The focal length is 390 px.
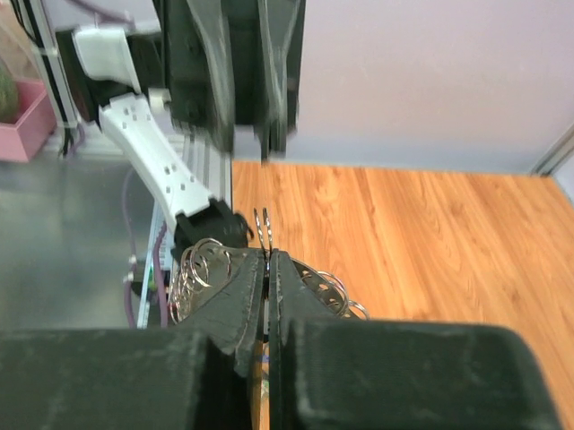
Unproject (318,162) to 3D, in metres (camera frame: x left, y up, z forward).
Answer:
(-0.067, 0.112, 0.825)

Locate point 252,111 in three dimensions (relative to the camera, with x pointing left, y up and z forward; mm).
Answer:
(18, 53, 196)

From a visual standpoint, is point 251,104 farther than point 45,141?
No

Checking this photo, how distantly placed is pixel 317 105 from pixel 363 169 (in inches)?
6.38

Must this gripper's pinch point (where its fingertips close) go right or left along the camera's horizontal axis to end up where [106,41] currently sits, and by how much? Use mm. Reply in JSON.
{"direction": "left", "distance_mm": 180}

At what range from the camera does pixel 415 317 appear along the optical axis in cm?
59.1

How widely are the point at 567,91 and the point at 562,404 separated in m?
0.558

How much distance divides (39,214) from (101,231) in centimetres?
10.4

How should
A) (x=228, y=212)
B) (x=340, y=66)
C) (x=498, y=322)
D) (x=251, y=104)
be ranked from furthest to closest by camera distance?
(x=340, y=66)
(x=498, y=322)
(x=228, y=212)
(x=251, y=104)

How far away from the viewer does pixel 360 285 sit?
24.01 inches

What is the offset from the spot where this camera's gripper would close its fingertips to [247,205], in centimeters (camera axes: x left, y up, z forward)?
(5.6, 3.4, 52.2)

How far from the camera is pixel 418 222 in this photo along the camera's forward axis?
28.16 inches

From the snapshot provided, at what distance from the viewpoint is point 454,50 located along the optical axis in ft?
2.178

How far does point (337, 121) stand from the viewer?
75.1 cm

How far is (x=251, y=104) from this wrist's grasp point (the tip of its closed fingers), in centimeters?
8.8

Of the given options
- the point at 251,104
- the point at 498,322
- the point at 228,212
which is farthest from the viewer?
the point at 498,322

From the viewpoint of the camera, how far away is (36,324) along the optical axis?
0.480m

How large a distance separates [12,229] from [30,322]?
0.531ft

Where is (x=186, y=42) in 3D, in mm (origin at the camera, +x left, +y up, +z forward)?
(47, 81, 177)

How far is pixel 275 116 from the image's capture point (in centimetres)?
13.5

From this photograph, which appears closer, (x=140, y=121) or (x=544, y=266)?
(x=140, y=121)

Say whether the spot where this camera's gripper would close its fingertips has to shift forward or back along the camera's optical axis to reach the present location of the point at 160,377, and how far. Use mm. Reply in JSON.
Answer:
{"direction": "back", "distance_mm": 117}

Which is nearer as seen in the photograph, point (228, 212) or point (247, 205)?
point (228, 212)

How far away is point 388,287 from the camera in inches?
24.32

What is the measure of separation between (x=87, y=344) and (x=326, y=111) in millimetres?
735

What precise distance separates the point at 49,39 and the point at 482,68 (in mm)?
719

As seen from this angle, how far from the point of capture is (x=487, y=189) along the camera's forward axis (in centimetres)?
80.8
